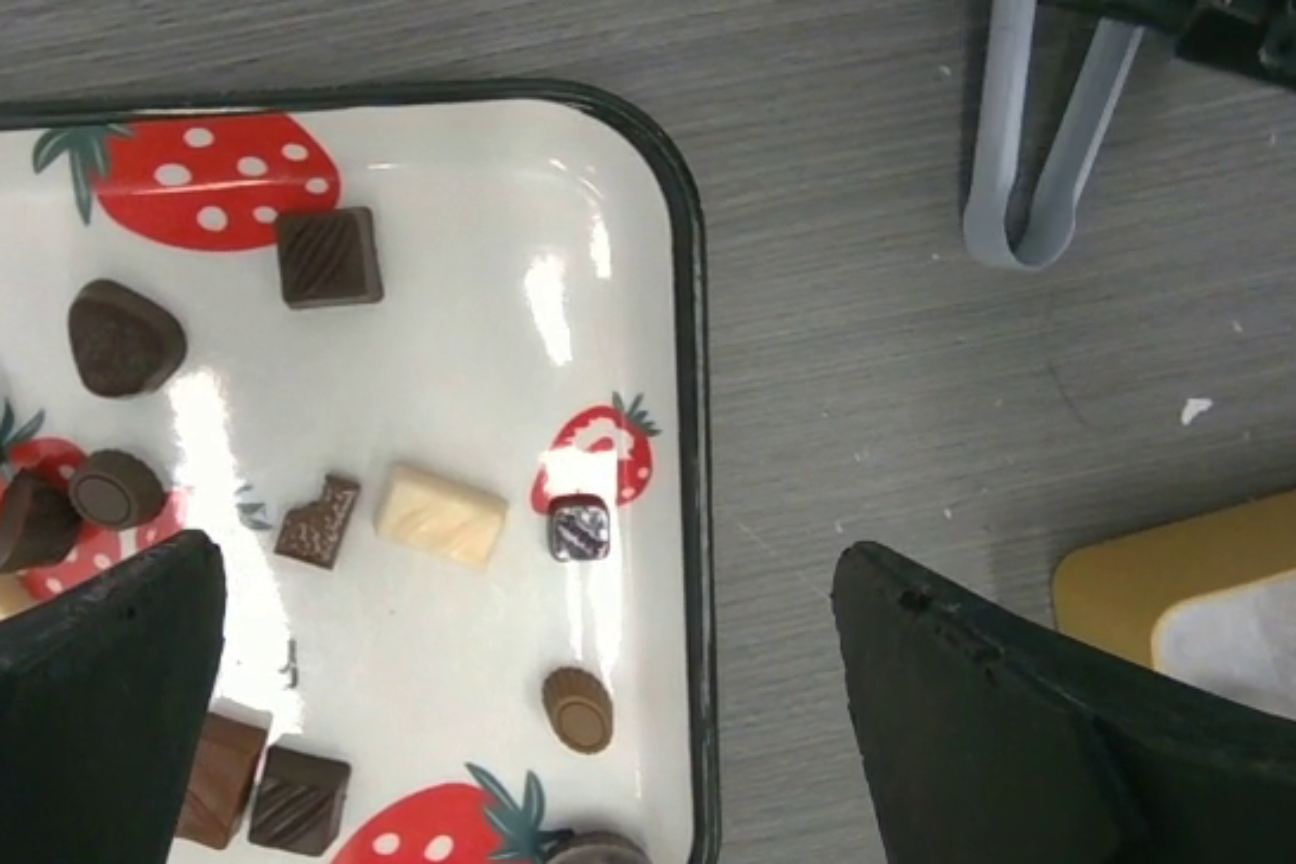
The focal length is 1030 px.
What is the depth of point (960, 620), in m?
0.11
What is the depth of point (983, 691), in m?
0.10
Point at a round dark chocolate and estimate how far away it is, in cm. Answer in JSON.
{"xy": [112, 490], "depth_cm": 28.4}
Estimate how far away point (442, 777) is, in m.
0.32
